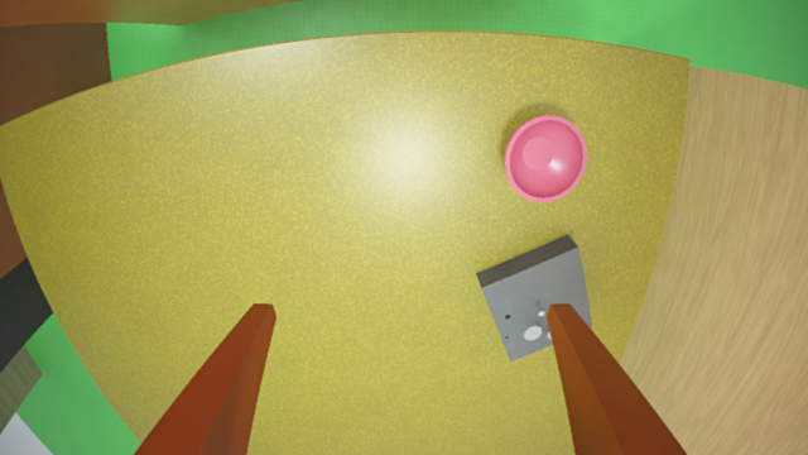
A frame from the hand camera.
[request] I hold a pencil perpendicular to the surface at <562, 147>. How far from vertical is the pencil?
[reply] 34°
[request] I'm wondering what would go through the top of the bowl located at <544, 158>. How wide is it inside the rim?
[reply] 3 in
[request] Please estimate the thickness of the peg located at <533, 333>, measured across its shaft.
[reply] 1 in
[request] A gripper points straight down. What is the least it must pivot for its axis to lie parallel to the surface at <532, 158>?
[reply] 90°
